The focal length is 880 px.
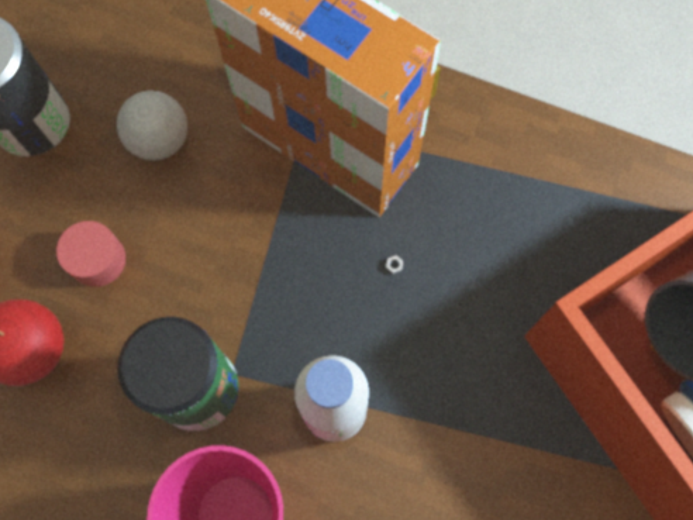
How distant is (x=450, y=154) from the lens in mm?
760

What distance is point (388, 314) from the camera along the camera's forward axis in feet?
2.362

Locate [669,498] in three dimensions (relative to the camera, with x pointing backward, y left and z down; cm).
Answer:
(-61.2, -22.8, 16.8)

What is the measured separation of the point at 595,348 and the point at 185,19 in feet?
1.529

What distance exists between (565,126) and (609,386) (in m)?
0.265

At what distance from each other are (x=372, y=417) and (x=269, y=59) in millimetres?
288

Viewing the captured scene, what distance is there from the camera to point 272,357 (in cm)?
71.1

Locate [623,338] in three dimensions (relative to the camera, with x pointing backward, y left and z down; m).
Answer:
(-0.710, -0.226, 0.064)

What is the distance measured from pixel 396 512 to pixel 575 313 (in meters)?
0.213

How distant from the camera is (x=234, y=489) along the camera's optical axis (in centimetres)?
68.0

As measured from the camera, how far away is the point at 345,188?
732 mm

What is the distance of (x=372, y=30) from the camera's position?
1.835 feet

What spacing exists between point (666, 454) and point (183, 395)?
0.319 meters

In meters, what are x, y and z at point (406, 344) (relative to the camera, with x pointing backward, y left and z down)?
(-0.713, -0.049, 0.069)

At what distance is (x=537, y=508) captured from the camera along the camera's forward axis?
2.221 feet

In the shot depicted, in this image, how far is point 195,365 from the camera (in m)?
0.587

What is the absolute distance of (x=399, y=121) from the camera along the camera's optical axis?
59.2cm
